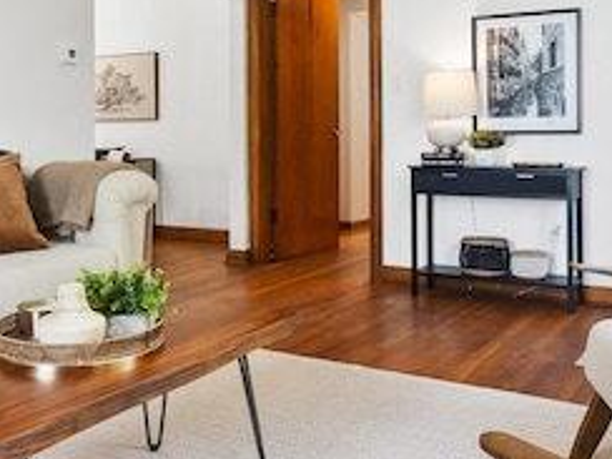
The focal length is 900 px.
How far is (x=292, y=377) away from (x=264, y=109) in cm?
325

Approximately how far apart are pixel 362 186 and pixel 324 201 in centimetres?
182

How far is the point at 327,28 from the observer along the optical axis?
24.2 feet

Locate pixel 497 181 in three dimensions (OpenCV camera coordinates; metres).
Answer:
(1.09, -0.27, 5.27)

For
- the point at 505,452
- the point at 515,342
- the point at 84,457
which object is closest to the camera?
the point at 505,452

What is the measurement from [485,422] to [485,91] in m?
2.94

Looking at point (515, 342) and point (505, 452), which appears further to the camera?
point (515, 342)

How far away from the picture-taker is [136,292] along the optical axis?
2216 mm

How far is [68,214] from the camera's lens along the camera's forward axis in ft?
12.4

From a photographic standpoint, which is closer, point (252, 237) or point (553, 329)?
point (553, 329)

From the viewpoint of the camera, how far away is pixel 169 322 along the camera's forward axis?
2427mm

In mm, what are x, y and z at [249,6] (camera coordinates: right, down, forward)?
(-405, -1554, 6372)

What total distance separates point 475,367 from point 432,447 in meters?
1.08

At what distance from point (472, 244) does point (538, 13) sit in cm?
138

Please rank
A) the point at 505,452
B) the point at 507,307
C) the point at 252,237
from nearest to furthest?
1. the point at 505,452
2. the point at 507,307
3. the point at 252,237

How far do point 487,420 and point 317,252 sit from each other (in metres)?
4.22

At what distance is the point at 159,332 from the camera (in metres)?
2.18

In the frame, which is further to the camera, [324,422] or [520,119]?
[520,119]

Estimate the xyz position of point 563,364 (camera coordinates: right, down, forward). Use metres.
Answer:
(1.09, 0.58, 3.91)

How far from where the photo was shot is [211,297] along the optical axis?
5233 millimetres

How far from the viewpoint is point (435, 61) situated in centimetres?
575

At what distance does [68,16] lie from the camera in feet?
15.6

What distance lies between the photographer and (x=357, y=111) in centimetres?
914
